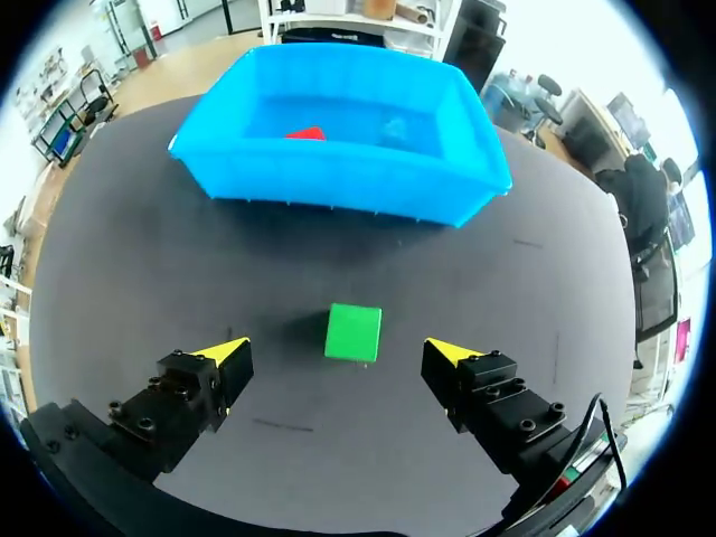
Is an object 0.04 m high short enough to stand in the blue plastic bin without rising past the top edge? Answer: yes
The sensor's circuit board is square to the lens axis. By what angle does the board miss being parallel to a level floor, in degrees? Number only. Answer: 17
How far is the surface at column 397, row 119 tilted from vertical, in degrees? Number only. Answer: 89
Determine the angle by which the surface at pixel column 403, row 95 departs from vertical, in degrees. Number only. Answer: 4
